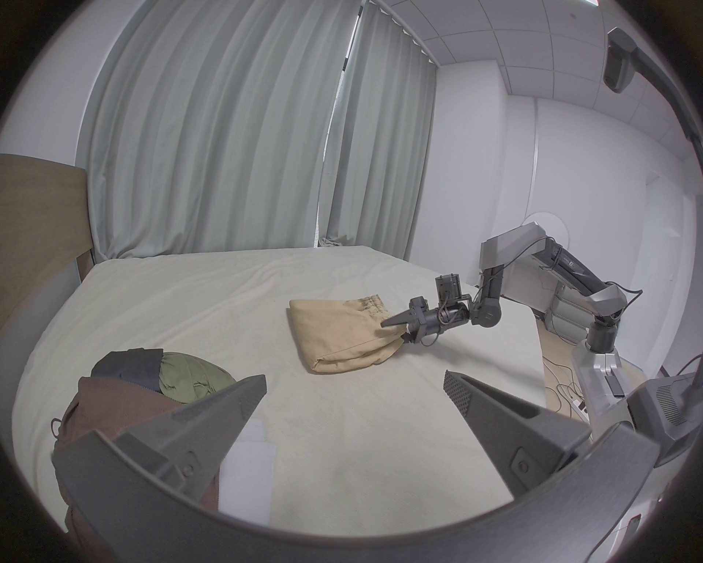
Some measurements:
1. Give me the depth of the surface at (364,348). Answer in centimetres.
36.7 centimetres.
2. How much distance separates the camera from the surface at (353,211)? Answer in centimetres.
158.2 centimetres.
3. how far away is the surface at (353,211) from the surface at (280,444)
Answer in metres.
1.617 metres.
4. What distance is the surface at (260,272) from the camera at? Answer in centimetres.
76.1 centimetres.
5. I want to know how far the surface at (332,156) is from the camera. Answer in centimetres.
123.1 centimetres.
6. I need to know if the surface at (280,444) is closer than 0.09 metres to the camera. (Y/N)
N.
